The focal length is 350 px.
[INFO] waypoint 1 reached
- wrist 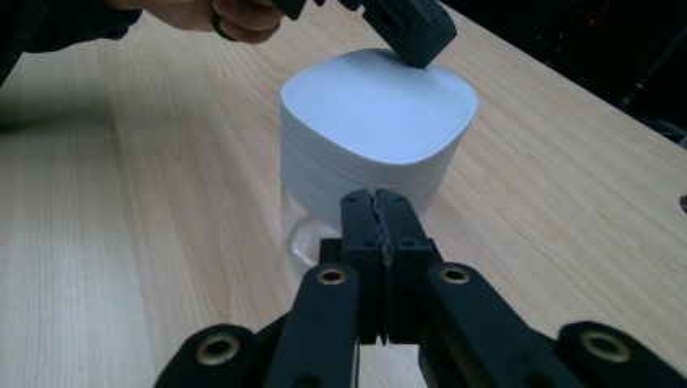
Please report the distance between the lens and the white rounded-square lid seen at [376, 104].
around 15cm
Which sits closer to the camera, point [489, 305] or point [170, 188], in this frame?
point [489, 305]
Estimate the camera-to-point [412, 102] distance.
around 16cm
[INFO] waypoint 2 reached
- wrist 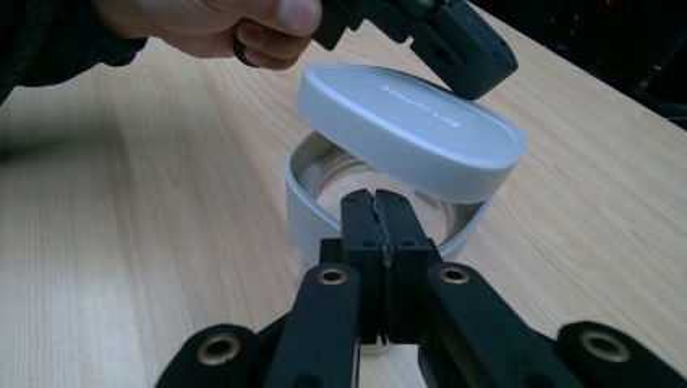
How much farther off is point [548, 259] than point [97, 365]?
around 7cm
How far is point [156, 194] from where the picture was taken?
around 25cm
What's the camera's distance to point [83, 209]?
around 23cm
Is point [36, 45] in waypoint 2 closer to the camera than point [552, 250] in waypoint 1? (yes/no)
yes
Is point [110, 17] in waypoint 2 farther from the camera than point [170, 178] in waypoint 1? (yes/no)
no
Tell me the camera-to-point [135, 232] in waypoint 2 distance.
around 23cm
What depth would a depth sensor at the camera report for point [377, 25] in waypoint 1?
around 17cm
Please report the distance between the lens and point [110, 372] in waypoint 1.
around 17cm
